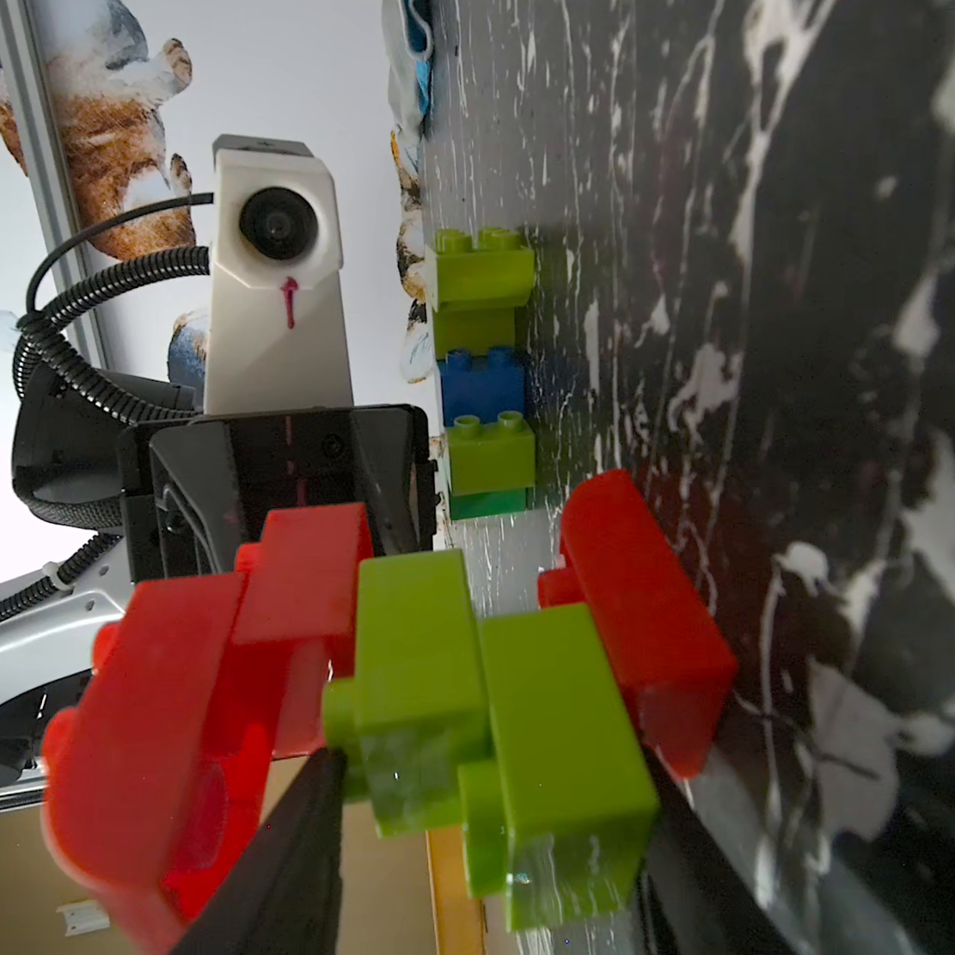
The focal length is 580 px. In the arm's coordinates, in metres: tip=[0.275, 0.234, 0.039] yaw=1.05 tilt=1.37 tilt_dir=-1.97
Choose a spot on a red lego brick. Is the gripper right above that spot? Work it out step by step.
Red lego brick: pixel (626, 577)
Where the gripper would land: (494, 777)
Gap right in the picture ≈ -0.015 m, after correcting for the viewing angle (in raw pixels, the point is right of the landing spot)
Gap up in the picture ≈ 0.024 m
Picture right, in the arm's axes = (cos(yaw), sin(yaw)) = (cos(1.05), sin(1.05)) = (0.498, 0.867)
Picture up, in the arm's axes = (-sin(yaw), cos(yaw)) = (-0.867, 0.498)
Move = gap right × picture right + gap up × picture up = -0.015 × (0.498, 0.867) + 0.024 × (-0.867, 0.498) = (-0.028, -0.001) m
New position = tip + move = (0.275, 0.234) + (-0.028, -0.001) = (0.247, 0.233) m
Length of the move = √((-0.028)² + (-0.001)²) = 0.028 m
Lined up (within 0.02 m)? 0.028 ≥ 0.02, so no
